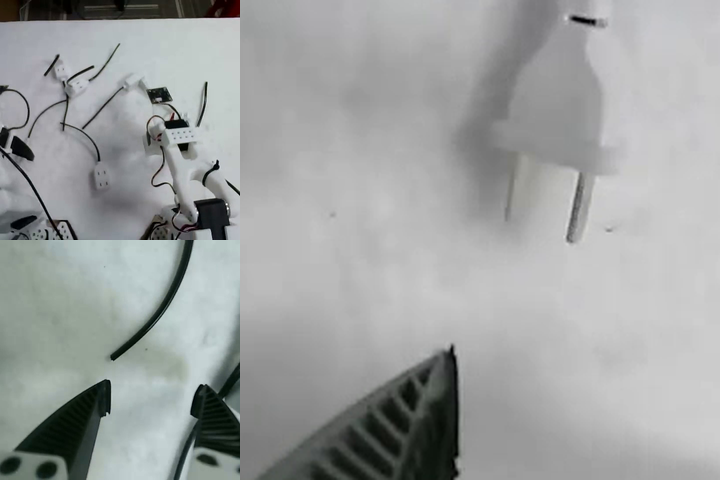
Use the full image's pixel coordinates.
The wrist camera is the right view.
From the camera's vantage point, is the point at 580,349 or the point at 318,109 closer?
the point at 318,109

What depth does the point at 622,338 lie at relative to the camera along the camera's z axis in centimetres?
18.1

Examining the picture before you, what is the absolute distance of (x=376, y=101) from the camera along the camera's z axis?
5.70 inches

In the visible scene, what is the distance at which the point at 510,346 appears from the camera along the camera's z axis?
179mm

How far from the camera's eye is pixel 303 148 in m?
0.148

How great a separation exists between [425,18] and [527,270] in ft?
0.188

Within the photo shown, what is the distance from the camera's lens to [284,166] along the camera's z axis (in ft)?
0.491

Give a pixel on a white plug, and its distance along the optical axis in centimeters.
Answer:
(560, 113), 14.2 centimeters

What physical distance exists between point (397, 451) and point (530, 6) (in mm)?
79

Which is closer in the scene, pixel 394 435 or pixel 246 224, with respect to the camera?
pixel 394 435

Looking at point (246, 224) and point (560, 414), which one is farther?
point (560, 414)

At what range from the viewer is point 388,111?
0.146m

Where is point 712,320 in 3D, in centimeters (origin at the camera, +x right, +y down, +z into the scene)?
(5.3, 1.9, 18.1)

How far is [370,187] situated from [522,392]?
6.5cm

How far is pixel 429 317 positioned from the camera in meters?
0.172

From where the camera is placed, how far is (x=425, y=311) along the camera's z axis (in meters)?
0.171

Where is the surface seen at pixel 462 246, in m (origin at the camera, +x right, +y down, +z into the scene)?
(-0.004, 0.001, 0.163)

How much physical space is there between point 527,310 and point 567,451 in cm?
4.7
